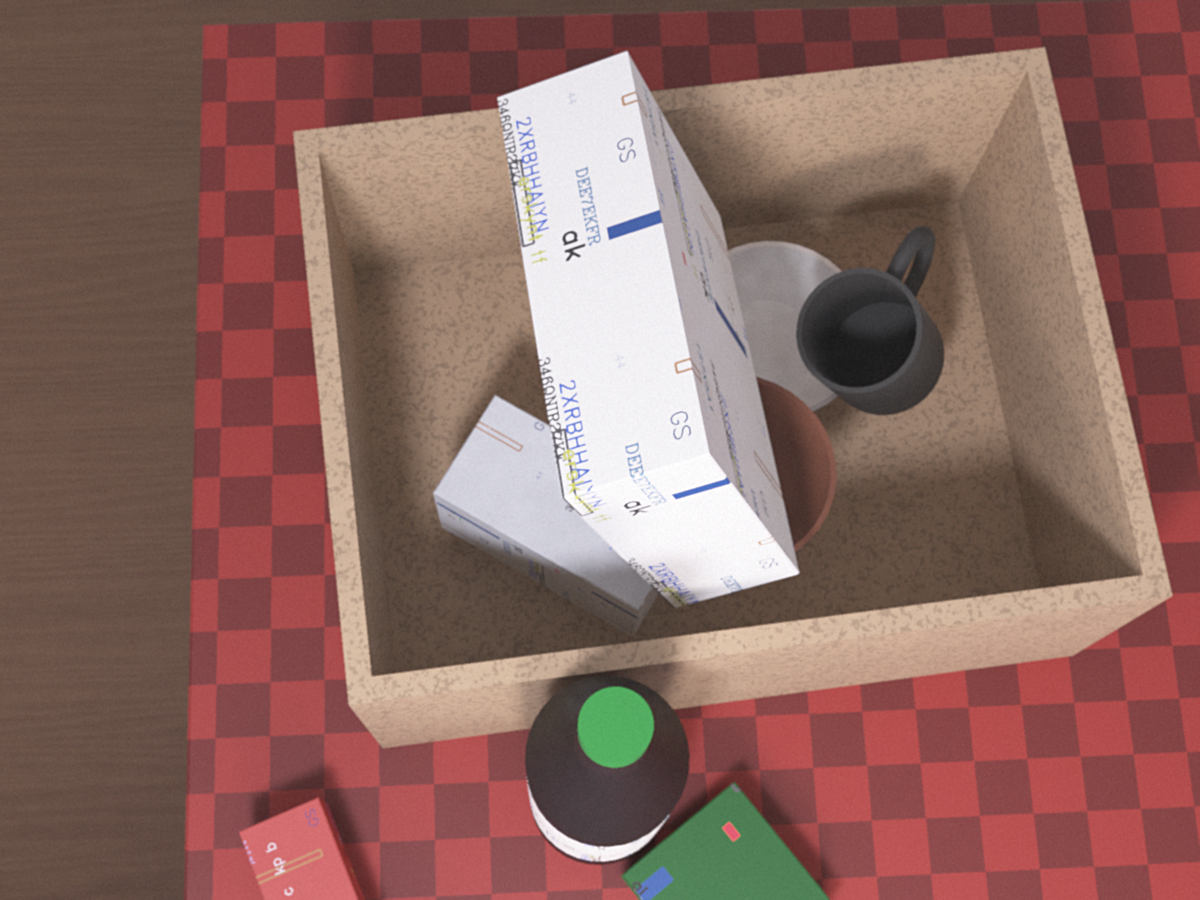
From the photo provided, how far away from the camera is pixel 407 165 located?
3.071 ft

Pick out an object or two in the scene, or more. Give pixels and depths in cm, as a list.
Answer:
- mug (875, 332): 100.9 cm

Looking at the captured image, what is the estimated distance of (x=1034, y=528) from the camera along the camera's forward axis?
1.01 m

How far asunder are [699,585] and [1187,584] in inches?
13.50

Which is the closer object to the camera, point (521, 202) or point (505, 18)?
point (521, 202)

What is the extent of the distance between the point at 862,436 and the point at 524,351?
0.21m

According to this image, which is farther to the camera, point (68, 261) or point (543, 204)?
point (68, 261)

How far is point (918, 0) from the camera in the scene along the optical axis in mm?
2011

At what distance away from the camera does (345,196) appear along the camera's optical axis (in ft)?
3.16

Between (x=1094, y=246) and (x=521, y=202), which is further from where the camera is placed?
(x=1094, y=246)

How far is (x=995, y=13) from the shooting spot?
44.48 inches

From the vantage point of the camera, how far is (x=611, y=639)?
1.00m

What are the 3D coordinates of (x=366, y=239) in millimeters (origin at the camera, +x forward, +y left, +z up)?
(1021, 136, 123)

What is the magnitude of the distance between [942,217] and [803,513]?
10.47 inches

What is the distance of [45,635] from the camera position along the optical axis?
1778 mm

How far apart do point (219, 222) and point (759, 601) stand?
403 mm

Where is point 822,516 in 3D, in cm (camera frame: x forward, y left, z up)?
(90.4, -11.5, -3.4)

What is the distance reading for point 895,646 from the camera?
884 mm
